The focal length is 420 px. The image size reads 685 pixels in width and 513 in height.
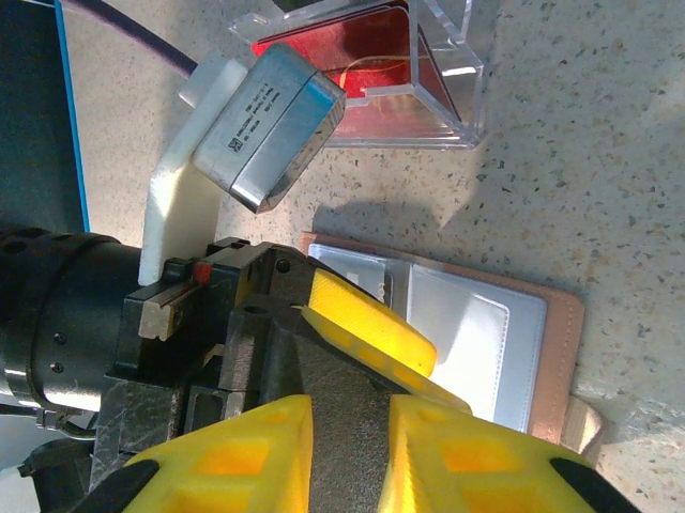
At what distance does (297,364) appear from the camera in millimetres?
97

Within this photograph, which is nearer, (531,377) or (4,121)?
(531,377)

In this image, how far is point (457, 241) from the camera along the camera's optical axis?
0.186m

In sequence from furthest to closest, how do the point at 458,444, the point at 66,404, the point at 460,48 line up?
the point at 460,48, the point at 66,404, the point at 458,444

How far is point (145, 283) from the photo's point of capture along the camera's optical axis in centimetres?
12.1

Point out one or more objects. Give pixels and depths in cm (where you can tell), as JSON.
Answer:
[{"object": "clear box", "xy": [462, 26]}, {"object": "wallet", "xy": [482, 326], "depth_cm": 17.3}]

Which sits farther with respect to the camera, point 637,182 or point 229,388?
point 637,182

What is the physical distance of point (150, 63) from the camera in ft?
1.273

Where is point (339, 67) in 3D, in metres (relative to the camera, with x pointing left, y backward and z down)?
(0.002, -0.173, -0.080)

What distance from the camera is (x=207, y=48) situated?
312 mm

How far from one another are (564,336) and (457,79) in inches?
4.25

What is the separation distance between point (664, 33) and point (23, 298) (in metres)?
0.208

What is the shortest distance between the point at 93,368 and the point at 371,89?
5.07 inches

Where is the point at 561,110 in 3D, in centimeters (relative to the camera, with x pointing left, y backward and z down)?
(-7.8, -14.9, -5.4)

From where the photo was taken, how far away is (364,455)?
0.099m

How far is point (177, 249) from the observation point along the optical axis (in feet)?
0.416

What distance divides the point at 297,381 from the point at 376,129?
0.433ft

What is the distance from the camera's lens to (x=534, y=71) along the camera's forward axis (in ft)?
0.503
